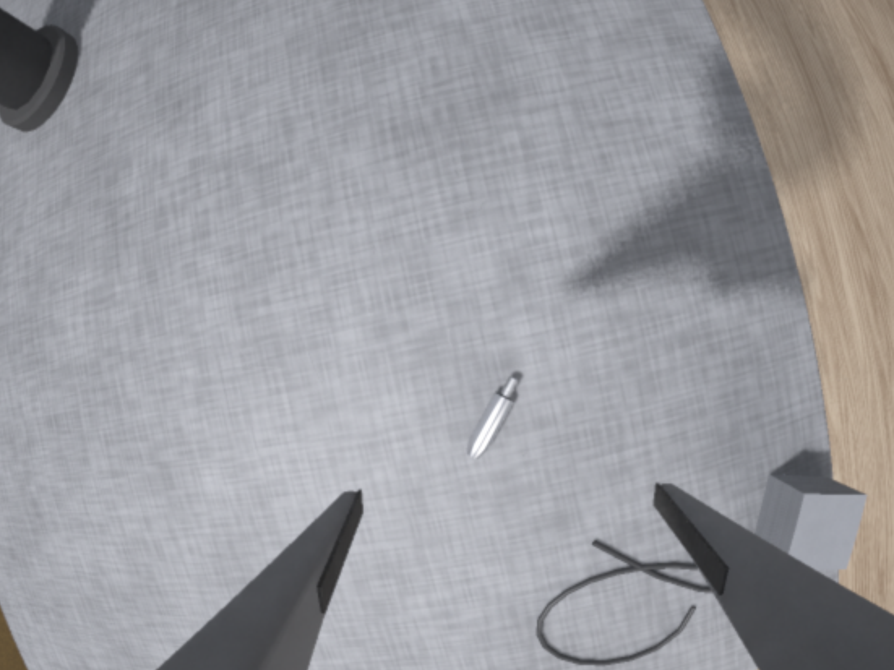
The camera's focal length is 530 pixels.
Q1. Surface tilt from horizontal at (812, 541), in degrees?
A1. 0

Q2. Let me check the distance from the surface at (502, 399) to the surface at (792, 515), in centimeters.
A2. 16.1

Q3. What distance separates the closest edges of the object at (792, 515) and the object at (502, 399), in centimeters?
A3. 15.1

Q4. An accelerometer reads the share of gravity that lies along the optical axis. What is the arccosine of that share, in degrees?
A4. 8

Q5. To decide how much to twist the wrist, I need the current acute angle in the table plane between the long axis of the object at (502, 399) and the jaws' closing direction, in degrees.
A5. 62

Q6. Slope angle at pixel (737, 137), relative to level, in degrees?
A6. 0

